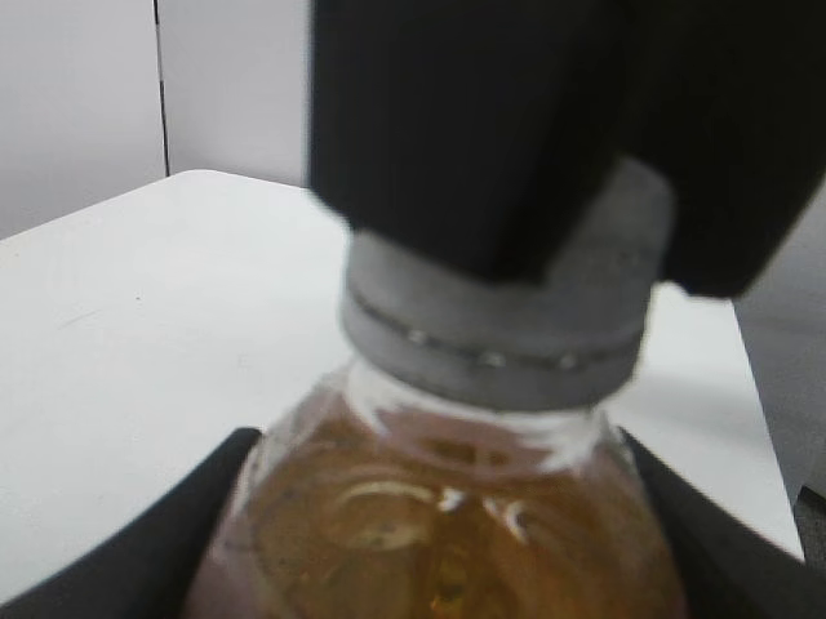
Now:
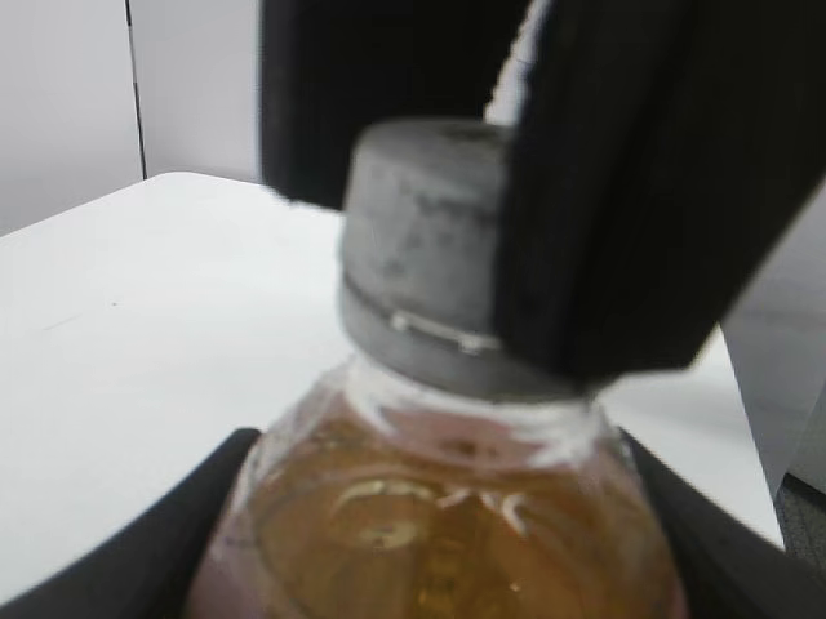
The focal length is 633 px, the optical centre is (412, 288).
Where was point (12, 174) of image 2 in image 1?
[39, 169]
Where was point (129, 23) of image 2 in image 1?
[157, 22]
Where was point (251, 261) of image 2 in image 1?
[271, 258]
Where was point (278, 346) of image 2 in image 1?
[296, 343]
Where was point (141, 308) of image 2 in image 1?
[163, 303]
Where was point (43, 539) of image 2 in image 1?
[64, 525]
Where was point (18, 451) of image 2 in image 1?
[42, 439]
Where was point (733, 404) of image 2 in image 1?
[752, 413]
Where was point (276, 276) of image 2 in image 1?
[296, 274]
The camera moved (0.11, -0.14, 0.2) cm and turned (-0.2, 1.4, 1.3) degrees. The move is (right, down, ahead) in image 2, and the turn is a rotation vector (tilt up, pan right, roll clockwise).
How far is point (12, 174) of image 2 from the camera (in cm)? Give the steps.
In image 1: (39, 169)
Lens distortion: small
Corrected for the turn = (39, 169) rotated by (0.2, -1.4, -1.3) degrees = (15, 174)
Parallax in x = 15 − 12 = 3 px, too small to triangulate
Estimated depth ≈ 53.9 cm
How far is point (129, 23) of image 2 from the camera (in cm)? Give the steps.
In image 1: (157, 22)
Lens distortion: small
Corrected for the turn = (157, 22) rotated by (0.2, -1.4, -1.3) degrees = (132, 23)
Parallax in x = 132 − 129 = 3 px, too small to triangulate
Estimated depth ≈ 57.7 cm
